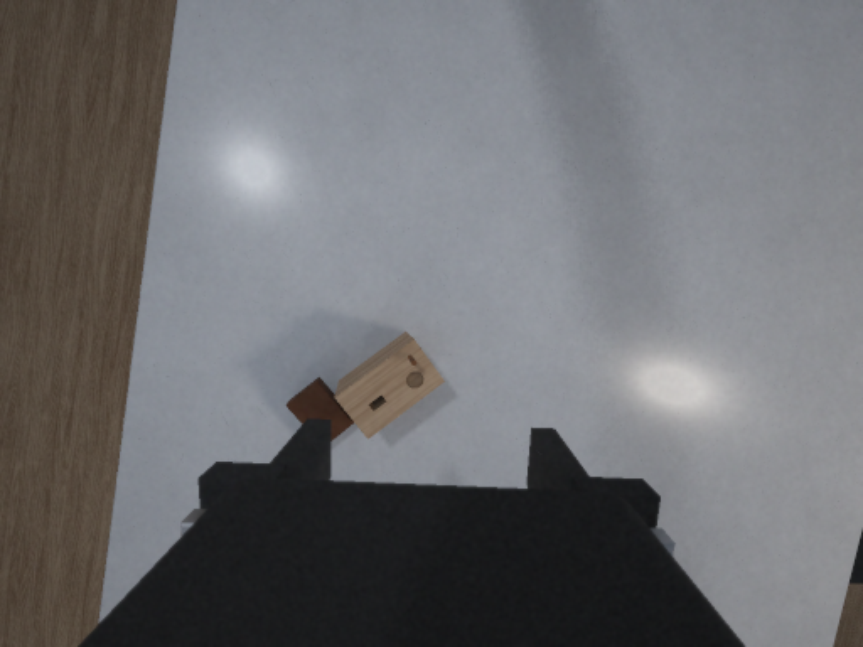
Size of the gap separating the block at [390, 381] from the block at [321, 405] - 0.010 metres
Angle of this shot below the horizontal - 78 deg
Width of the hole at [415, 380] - 0.015 metres
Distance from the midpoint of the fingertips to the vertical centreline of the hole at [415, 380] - 0.025 metres
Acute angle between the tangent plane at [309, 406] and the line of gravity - 90 deg
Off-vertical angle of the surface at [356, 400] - 90 deg
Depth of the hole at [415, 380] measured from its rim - 0.006 metres
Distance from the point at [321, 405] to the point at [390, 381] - 0.079 metres
